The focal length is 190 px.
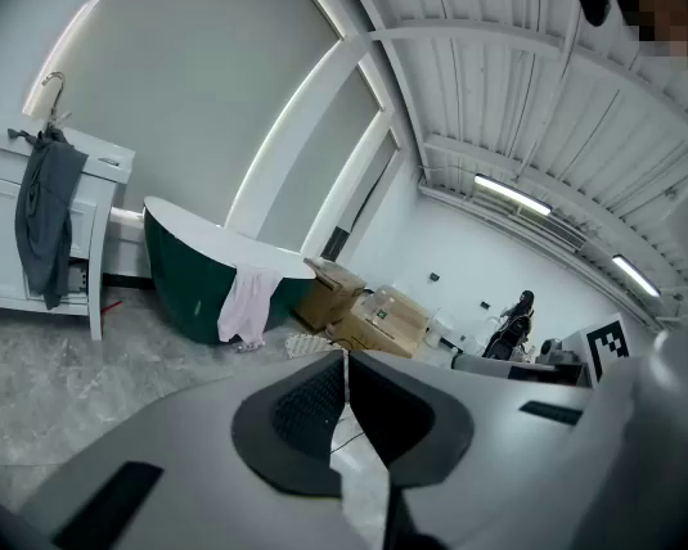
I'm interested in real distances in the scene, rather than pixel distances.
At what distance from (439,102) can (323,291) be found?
2.549 meters

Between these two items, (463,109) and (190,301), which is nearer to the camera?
(190,301)

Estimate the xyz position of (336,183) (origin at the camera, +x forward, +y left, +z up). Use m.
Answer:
(2.102, 0.094, 1.070)

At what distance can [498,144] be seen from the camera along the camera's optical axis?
174.0 cm

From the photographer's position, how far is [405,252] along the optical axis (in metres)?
3.931

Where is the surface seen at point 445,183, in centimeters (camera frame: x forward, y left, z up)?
(345.9, -211.3, 188.0)

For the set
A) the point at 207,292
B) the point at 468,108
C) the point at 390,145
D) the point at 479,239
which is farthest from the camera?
the point at 479,239

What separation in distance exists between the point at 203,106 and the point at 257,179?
25.07 inches

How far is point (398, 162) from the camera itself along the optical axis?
8.727 ft

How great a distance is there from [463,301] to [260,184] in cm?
382.7

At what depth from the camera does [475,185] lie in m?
2.906

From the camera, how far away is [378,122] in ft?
6.264

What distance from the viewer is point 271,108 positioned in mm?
1123

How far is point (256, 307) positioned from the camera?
88.5 centimetres

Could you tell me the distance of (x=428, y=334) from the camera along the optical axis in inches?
134.56

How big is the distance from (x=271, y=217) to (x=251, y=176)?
45.1 cm

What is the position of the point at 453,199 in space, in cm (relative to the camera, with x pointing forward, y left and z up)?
(324.5, -210.5, 141.8)

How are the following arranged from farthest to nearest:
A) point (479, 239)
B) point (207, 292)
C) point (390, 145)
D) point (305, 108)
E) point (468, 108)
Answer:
point (479, 239) → point (390, 145) → point (468, 108) → point (305, 108) → point (207, 292)

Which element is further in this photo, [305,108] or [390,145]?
[390,145]

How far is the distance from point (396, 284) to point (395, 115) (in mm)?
3042

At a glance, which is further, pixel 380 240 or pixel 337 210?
pixel 380 240

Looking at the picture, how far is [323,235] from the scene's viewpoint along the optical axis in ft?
7.090

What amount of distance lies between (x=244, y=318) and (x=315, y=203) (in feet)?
5.117
